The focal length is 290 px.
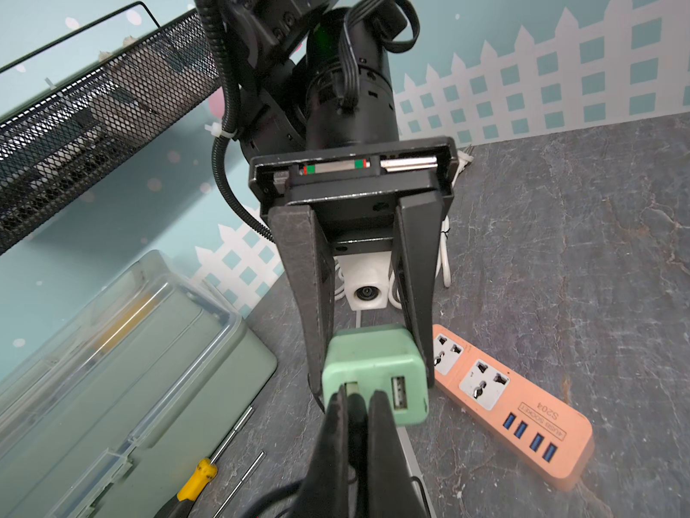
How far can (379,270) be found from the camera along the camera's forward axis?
0.209m

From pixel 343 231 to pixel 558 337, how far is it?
0.841 feet

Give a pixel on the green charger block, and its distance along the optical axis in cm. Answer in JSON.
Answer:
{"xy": [375, 381], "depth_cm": 10.9}

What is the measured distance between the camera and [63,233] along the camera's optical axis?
47.1 centimetres

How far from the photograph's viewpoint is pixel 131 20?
0.469 meters

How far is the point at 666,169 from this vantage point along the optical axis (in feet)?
1.077

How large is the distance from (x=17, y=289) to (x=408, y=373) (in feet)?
1.962

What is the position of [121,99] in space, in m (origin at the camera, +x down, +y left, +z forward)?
(-0.178, 0.266, 0.355)

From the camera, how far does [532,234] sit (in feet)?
1.219

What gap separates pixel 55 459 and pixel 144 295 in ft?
0.544

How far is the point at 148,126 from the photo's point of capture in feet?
1.252

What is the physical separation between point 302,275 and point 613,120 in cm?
63.1

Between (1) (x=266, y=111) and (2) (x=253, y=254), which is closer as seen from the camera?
(1) (x=266, y=111)

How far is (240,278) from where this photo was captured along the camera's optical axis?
2.165ft

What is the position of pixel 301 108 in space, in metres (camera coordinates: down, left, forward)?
(-0.096, 0.029, 0.196)

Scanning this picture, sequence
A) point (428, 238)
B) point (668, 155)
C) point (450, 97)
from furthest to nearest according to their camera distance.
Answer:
1. point (450, 97)
2. point (668, 155)
3. point (428, 238)

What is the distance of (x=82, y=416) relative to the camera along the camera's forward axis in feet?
1.067

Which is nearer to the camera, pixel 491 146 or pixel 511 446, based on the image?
pixel 511 446
